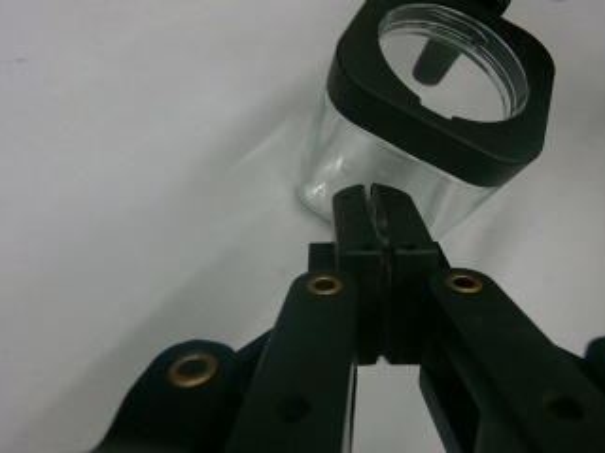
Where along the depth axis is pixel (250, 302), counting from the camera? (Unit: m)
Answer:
0.169 metres
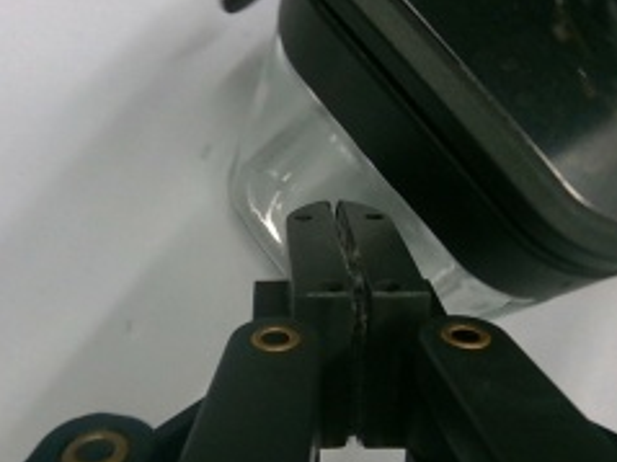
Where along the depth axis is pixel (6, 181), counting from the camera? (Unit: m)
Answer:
0.143 metres
